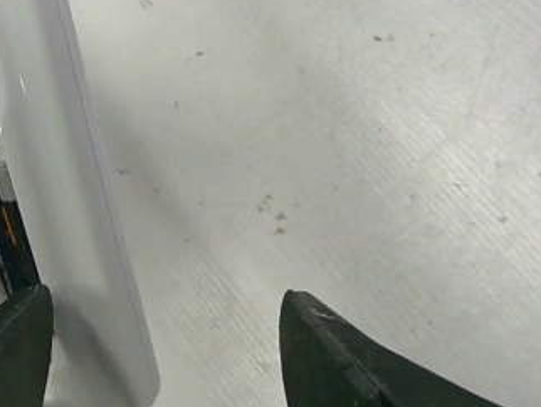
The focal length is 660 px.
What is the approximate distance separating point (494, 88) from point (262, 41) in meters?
0.120

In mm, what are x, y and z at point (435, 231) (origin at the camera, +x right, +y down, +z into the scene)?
(74, 13, 315)

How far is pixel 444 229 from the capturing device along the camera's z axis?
12.35 inches

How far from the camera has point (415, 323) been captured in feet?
1.011

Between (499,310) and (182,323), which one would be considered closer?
(499,310)

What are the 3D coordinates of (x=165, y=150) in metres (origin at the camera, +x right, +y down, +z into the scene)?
(-0.059, -0.030, 0.368)

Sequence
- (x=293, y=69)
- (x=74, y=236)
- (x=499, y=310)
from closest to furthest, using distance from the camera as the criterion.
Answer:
(x=74, y=236) < (x=499, y=310) < (x=293, y=69)

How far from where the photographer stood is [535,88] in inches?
12.44

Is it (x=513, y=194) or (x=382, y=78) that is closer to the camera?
(x=513, y=194)

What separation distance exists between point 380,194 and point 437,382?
0.236 meters

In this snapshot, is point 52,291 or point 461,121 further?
point 461,121

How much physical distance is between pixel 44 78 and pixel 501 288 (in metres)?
0.231

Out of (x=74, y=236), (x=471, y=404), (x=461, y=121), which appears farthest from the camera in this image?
(x=461, y=121)

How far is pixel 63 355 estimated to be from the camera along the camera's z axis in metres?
0.153

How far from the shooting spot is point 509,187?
0.310m

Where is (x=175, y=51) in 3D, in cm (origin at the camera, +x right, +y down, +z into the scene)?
(-5.5, -8.8, 38.0)

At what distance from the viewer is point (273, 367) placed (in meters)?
0.323

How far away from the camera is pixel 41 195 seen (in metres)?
0.139

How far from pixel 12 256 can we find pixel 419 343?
205 millimetres

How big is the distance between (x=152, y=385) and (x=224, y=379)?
0.572 ft

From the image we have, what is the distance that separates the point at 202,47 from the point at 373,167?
0.397 ft

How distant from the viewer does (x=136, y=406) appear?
157 mm

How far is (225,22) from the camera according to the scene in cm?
37.4
